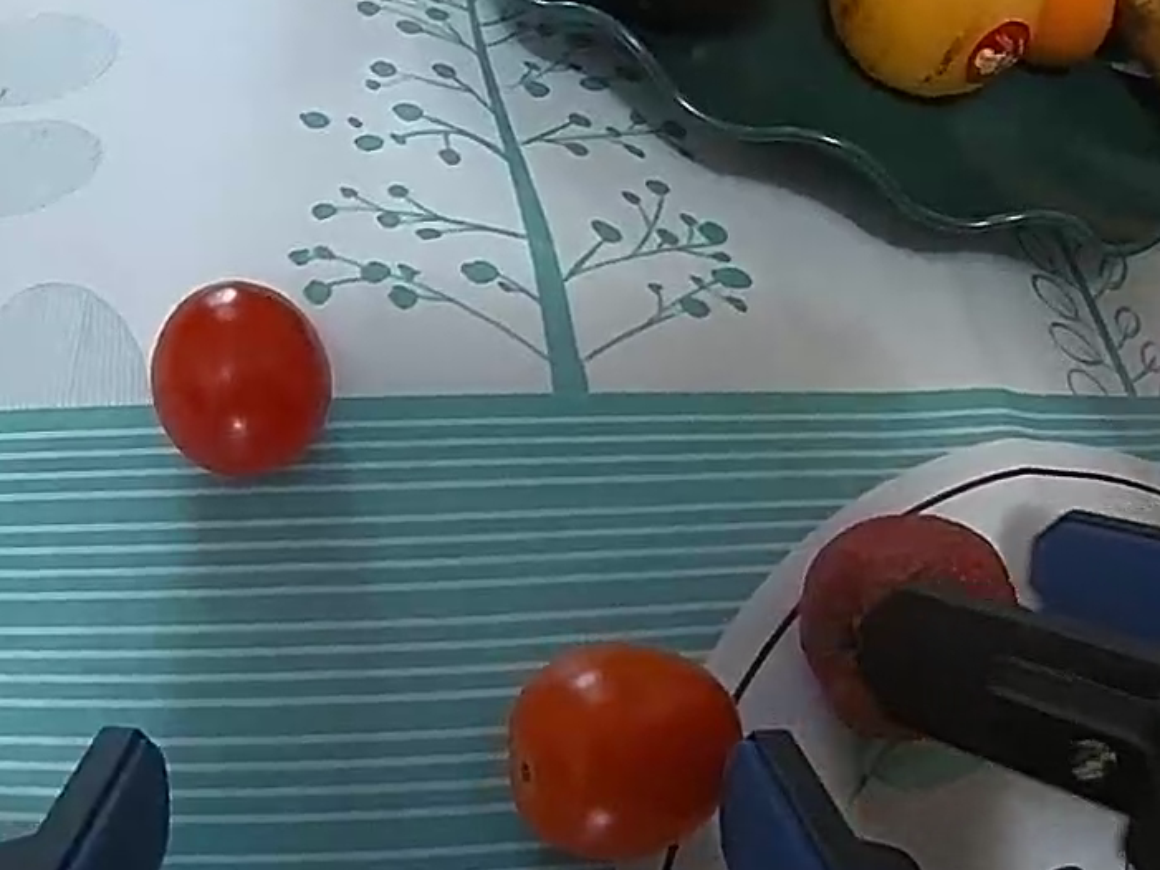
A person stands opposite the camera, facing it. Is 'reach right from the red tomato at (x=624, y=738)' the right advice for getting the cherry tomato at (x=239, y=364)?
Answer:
Yes
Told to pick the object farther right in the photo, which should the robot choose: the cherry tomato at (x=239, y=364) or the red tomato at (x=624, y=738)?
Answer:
The red tomato
